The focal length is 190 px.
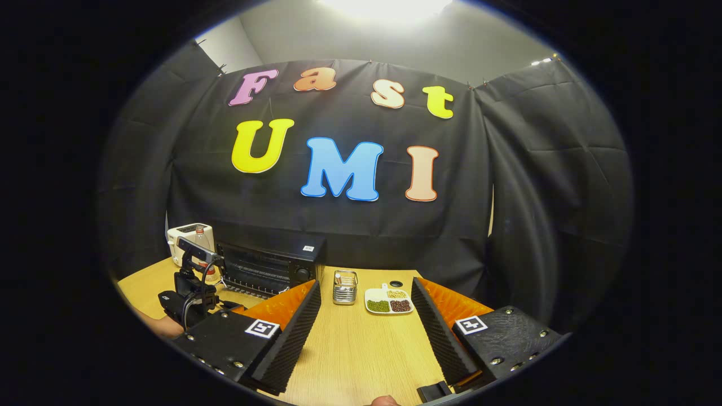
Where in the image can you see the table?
(361, 349)

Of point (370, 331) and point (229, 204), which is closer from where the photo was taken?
point (370, 331)

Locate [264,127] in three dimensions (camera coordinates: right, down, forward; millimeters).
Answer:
(-519, -473, 766)

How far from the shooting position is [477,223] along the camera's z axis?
33.32 inches

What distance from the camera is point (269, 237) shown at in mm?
558

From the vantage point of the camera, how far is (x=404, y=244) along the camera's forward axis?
2.731ft

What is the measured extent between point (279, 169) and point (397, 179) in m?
0.564

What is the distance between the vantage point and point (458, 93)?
2.963 ft

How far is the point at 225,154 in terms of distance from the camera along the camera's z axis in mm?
728

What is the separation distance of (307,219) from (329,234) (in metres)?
0.131

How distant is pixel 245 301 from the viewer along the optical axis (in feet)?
1.256

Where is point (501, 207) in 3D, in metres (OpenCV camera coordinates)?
(0.738, 0.000, 0.773)

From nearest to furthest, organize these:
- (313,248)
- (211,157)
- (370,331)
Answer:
(370,331)
(313,248)
(211,157)

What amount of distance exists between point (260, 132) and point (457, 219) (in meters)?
1.149

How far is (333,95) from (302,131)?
0.303m

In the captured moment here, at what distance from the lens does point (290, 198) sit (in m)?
0.788

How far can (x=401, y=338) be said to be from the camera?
0.331 metres

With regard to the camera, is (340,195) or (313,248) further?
(340,195)
